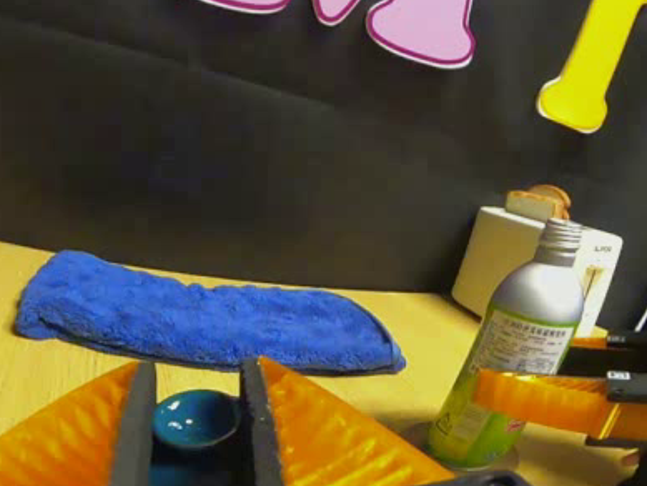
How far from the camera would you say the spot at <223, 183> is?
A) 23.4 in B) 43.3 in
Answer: A) 23.4 in
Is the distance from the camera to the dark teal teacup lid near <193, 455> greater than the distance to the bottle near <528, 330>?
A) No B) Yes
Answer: A) No
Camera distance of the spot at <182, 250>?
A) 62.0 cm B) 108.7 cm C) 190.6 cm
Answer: A) 62.0 cm
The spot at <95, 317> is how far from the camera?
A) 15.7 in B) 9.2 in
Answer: A) 15.7 in
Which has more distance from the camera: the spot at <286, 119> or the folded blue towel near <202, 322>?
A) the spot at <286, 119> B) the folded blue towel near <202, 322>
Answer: A) the spot at <286, 119>
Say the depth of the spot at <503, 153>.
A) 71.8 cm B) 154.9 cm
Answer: A) 71.8 cm
